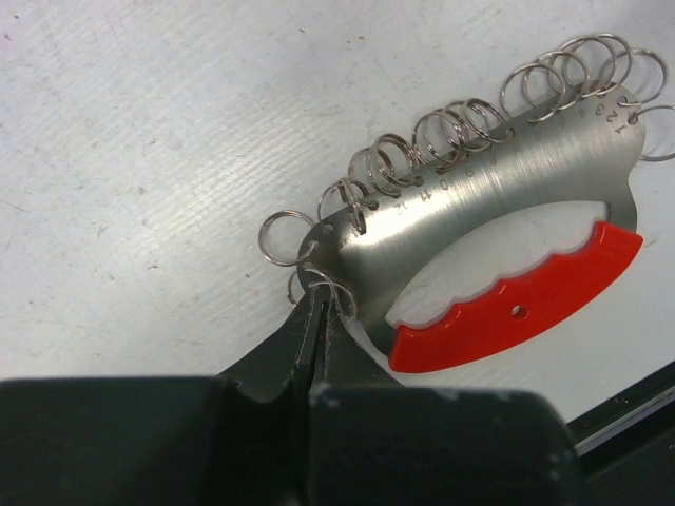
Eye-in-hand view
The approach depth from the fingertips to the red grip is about 1.7 cm.
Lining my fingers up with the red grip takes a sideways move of 8.6 cm to the right.
